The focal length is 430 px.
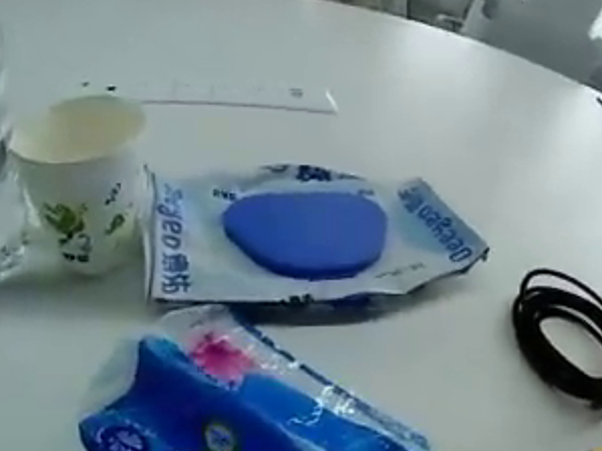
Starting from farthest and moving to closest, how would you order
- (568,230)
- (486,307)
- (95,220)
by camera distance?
(568,230) → (486,307) → (95,220)

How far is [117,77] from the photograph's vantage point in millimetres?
408

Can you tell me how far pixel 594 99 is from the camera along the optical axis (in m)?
1.002

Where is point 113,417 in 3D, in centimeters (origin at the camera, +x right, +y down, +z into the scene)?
(-8.4, 7.6, 15.6)

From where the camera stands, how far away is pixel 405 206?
0.317 meters

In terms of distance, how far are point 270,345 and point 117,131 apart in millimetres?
134

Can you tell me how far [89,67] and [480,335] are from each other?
1.545 ft

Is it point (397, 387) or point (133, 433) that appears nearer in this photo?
point (133, 433)

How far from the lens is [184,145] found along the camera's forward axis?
0.334 m

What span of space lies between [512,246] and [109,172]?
0.303m

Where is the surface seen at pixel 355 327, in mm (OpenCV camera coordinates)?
(30, 57, 233)

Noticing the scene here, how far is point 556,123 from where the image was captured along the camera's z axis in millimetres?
643

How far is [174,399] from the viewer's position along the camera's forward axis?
0.159 metres

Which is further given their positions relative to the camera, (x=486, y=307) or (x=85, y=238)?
(x=486, y=307)

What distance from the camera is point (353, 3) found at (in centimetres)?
327.9

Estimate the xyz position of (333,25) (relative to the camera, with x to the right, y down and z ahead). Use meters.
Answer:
(0.041, -0.364, 0.714)

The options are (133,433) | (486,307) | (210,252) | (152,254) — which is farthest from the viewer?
(486,307)

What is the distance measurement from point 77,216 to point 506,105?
63.9cm

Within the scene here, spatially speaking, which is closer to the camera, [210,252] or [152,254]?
[152,254]

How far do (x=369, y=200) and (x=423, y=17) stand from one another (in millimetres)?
2810

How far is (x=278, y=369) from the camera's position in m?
0.202

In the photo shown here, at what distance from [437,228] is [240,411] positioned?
195mm

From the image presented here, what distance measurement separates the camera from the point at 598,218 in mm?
409
